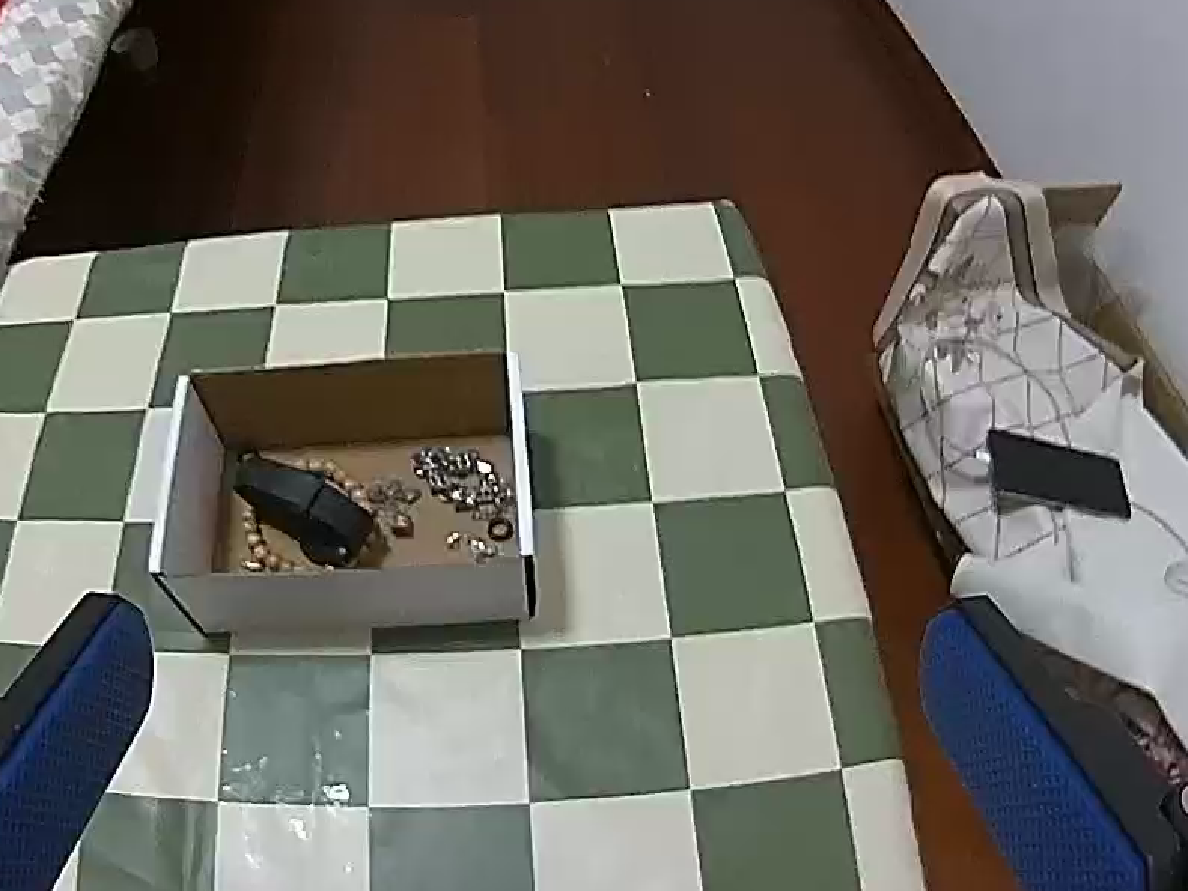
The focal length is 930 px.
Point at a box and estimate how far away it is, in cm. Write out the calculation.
Location: (360, 419)
Opposite edges: (328, 364), (348, 628)
Apparent size = √((348 - 328)² + (628 - 364)²) = 265 px
True size ≈ 13.7 cm
Depth = focal length · true size / apparent size = 930 · 13.7 / 265 = 48.1 cm
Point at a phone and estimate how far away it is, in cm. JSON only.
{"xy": [1047, 473], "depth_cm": 75.4}
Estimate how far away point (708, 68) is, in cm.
150.8
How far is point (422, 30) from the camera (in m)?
1.594
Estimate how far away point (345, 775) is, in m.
0.401
